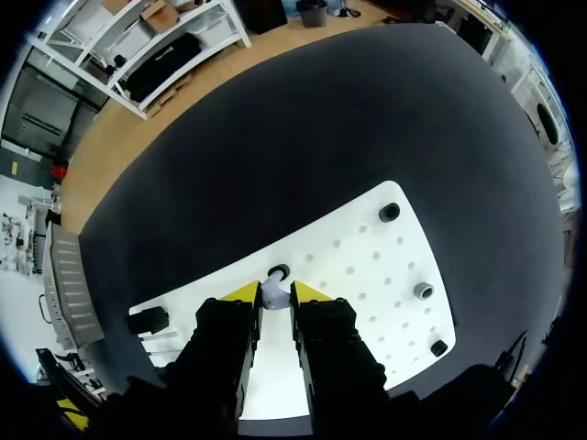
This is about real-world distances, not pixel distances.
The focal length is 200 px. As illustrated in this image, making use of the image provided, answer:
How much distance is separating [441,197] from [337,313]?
0.119 metres

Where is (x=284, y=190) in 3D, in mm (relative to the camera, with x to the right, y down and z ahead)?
(2, -17, 141)

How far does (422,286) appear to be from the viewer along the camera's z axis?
98 millimetres

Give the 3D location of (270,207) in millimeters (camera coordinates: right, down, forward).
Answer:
(-9, -4, 142)

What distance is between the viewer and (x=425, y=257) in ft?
0.347

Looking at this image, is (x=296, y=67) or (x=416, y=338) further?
(x=296, y=67)

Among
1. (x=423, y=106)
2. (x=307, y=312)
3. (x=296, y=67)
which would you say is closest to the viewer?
(x=307, y=312)

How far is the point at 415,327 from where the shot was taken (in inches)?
3.85

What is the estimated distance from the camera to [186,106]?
122.4 cm

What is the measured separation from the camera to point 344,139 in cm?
13.7

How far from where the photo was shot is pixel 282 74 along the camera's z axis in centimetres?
16.1

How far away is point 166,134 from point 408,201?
0.827ft

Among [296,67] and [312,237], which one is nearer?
[312,237]

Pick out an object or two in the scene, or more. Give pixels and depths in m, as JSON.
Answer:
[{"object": "small pale earbud", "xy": [272, 297], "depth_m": 0.097}, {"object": "black peg socket", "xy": [285, 270], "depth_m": 0.122}]

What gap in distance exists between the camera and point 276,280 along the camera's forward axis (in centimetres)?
10.4

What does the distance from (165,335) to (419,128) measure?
0.304 m

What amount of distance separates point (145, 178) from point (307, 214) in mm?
187

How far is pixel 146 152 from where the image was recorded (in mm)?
190
